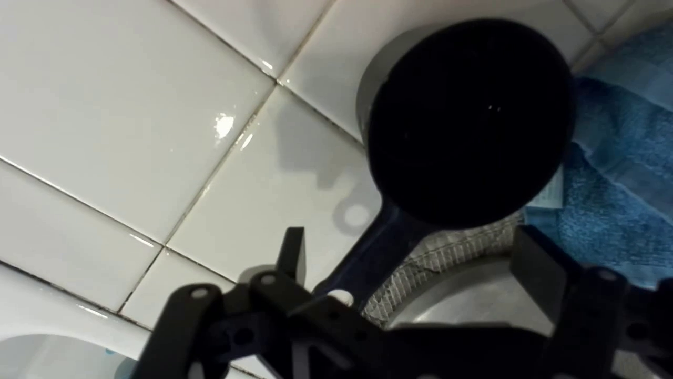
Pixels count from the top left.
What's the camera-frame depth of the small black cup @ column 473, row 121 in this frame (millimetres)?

around 180 millimetres

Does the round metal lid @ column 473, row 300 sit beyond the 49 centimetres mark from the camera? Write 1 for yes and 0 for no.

0

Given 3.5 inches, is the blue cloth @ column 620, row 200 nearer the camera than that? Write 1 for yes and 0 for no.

0

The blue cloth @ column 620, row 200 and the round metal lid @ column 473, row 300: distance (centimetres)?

around 8.8 centimetres

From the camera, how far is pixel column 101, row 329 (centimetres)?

around 22.8 centimetres

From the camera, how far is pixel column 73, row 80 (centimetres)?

around 17.2 centimetres

